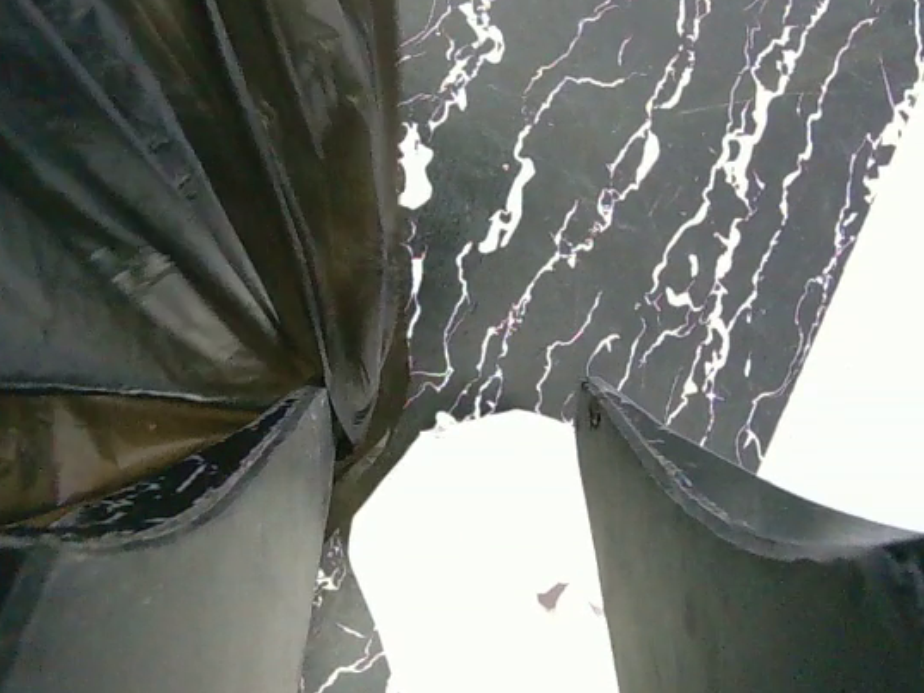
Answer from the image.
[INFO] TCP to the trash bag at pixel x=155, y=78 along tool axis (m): 0.157
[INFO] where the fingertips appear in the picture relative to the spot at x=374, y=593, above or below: above
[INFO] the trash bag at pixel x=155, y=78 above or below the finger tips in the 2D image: above
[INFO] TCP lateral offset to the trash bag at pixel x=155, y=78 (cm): left 11.9
